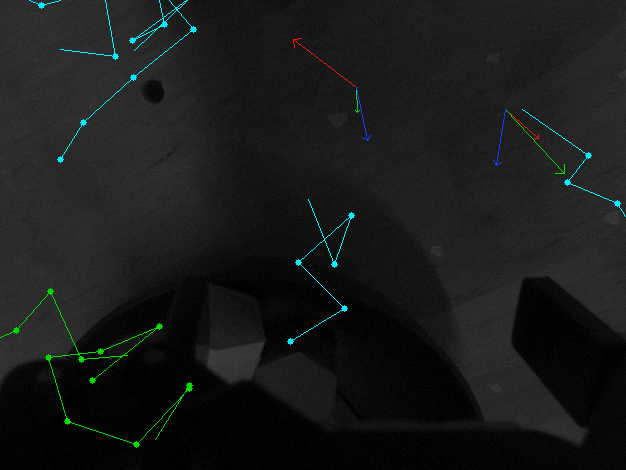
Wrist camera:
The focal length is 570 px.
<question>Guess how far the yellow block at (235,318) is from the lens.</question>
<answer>23.6 centimetres</answer>
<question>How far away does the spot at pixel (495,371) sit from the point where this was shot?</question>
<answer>27.6 centimetres</answer>
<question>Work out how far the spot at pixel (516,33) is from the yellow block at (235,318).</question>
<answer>15.6 centimetres</answer>
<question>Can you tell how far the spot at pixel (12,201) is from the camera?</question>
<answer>24.5 centimetres</answer>
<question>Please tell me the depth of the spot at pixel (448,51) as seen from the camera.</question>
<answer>22.9 centimetres</answer>
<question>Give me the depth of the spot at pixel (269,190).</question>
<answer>24.6 centimetres</answer>
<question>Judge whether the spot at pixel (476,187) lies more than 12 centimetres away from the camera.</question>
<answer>yes</answer>
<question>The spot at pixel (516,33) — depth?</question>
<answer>22.8 centimetres</answer>
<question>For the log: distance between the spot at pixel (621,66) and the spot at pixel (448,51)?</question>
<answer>6.6 centimetres</answer>
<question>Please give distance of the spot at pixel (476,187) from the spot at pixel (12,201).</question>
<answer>20.2 centimetres</answer>
